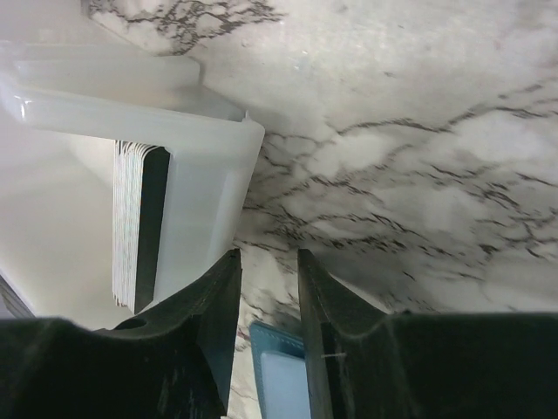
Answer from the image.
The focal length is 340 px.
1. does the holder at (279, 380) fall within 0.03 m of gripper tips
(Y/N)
N
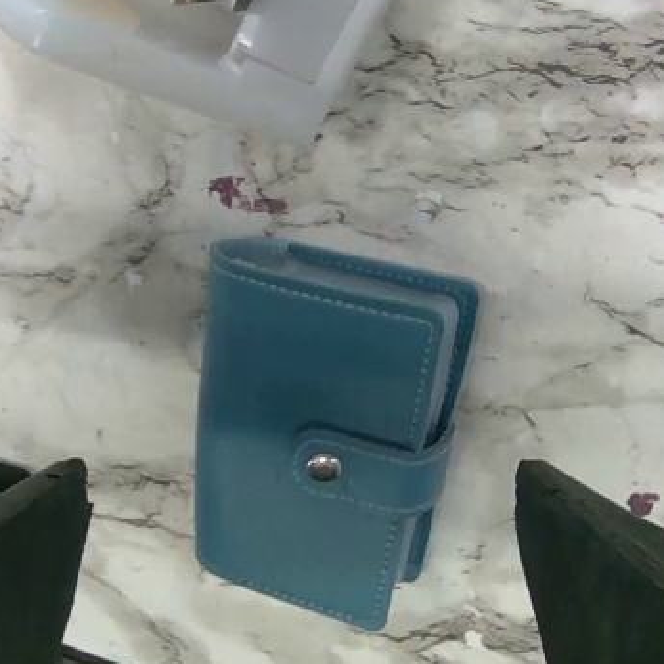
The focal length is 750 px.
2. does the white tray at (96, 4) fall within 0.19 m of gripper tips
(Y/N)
Y
